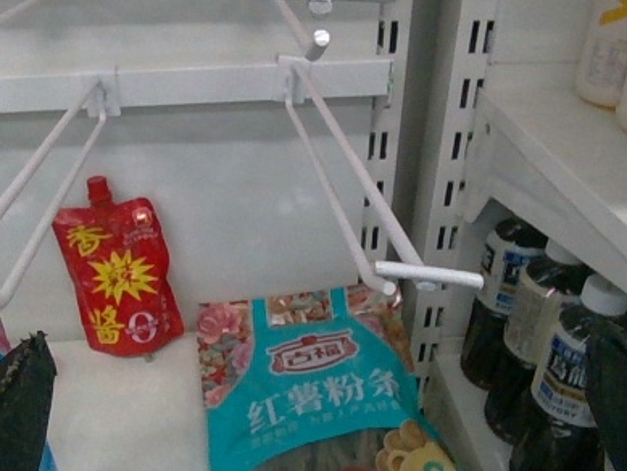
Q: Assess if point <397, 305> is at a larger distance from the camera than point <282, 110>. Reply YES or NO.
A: YES
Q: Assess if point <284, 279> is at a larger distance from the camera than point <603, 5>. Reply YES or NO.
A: YES
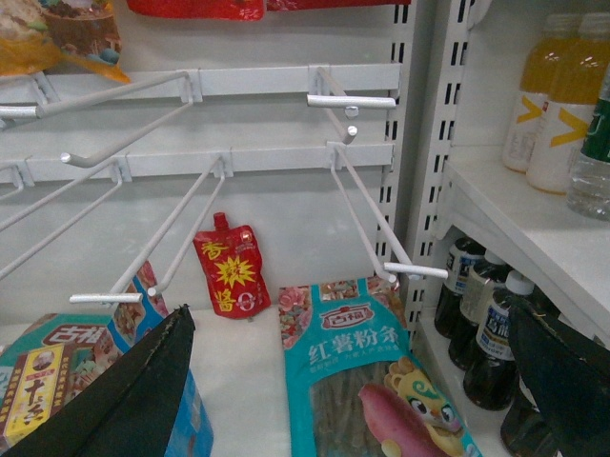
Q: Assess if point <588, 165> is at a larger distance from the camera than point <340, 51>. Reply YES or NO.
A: NO
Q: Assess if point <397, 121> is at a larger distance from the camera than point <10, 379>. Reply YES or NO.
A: YES
